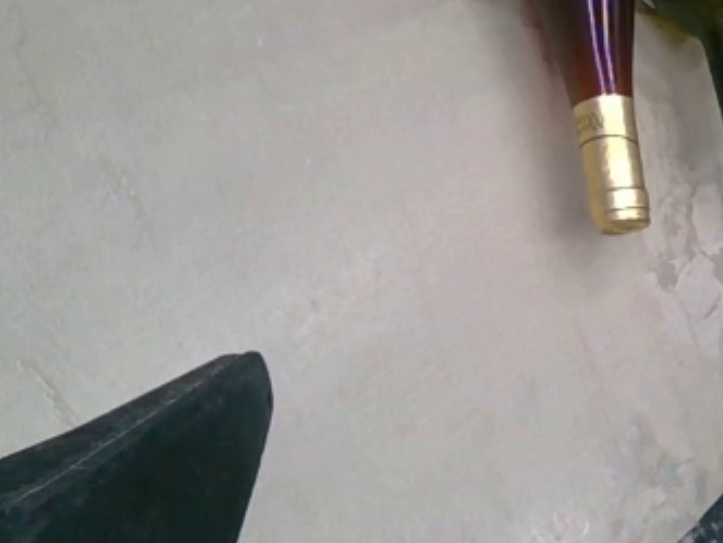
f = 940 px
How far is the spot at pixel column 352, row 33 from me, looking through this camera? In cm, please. 44.8
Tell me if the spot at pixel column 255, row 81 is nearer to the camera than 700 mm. Yes.
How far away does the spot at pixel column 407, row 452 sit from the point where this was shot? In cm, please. 40.0
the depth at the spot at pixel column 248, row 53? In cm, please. 42.7
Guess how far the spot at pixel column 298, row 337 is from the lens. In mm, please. 398
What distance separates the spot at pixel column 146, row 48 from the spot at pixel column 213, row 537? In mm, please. 310
